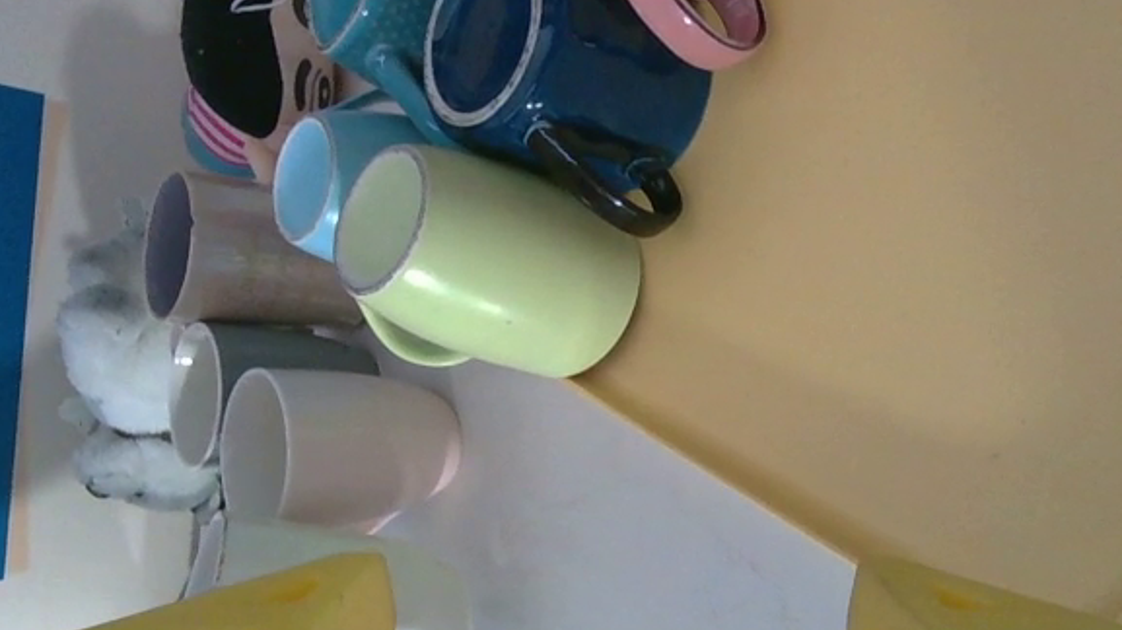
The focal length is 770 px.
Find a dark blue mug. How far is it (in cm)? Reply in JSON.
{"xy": [547, 74], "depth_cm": 26.4}
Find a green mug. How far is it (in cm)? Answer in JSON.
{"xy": [465, 257], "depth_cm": 26.9}
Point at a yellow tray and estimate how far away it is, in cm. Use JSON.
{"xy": [936, 321], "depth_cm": 24.3}
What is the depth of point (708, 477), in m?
0.303
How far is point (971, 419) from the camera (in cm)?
23.3
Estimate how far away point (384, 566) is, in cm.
9.2
